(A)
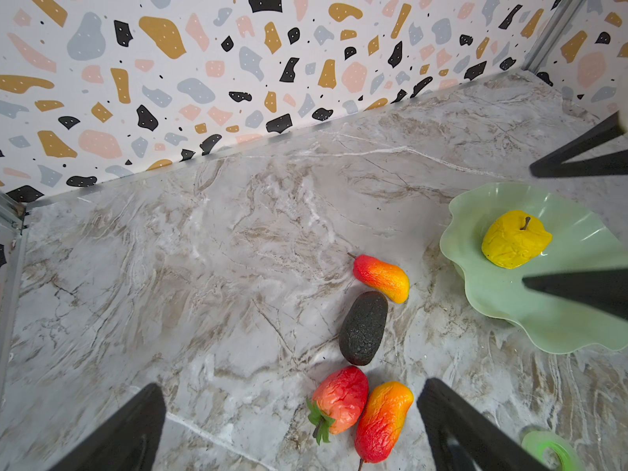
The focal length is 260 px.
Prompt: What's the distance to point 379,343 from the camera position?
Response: Estimated at 31.6 cm.

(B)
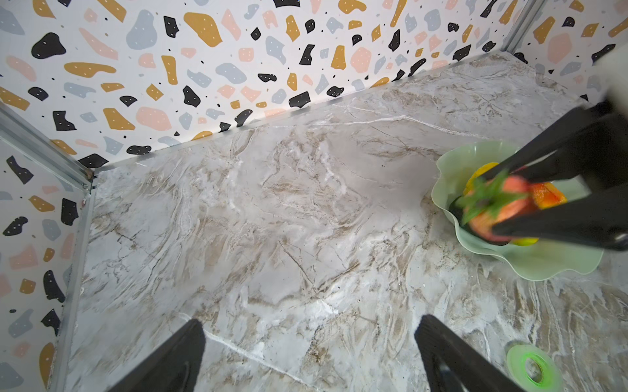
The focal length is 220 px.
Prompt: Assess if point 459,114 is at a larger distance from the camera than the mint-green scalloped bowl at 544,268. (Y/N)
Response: Y

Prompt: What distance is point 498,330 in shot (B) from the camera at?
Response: About 30.0 cm.

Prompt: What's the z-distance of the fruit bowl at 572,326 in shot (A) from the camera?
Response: Depth: 33.9 cm.

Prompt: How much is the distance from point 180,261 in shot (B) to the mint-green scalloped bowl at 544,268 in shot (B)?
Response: roughly 53.5 cm

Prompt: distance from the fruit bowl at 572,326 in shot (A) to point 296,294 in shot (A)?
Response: roughly 33.6 cm

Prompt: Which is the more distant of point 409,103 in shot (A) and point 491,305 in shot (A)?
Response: point 409,103 in shot (A)

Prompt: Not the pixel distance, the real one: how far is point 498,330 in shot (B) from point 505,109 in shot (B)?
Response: Around 47.2 cm.

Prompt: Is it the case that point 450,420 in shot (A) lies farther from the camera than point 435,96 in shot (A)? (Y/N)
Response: N

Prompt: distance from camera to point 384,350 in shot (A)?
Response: Around 34.5 cm.

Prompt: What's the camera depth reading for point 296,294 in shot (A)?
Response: That's 37.6 cm.

